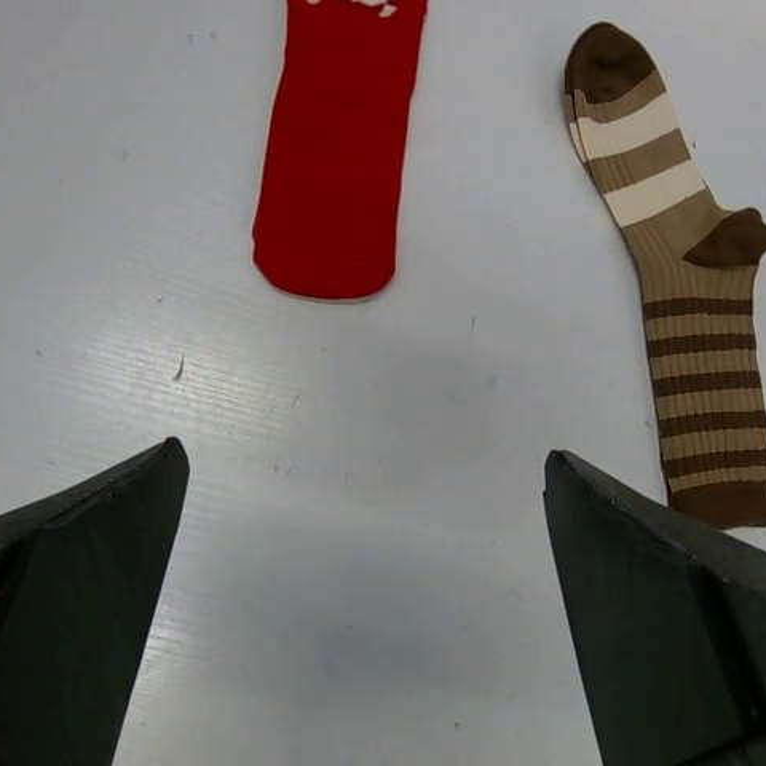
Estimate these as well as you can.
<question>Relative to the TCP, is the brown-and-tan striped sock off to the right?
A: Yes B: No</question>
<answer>A</answer>
